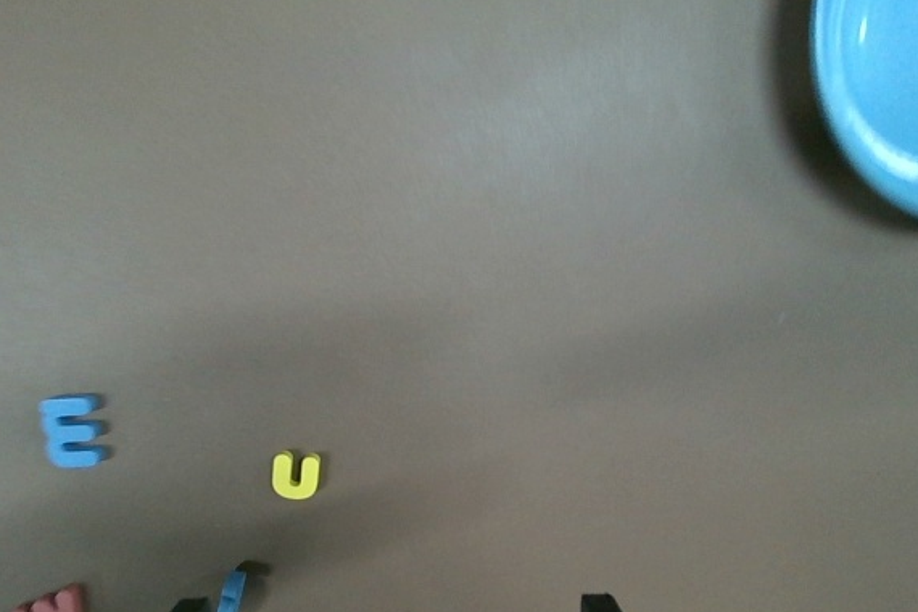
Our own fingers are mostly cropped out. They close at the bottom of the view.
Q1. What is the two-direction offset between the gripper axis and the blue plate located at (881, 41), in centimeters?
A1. right: 23.0 cm and up: 20.8 cm

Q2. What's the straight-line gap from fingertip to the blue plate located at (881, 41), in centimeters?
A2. 35.1 cm

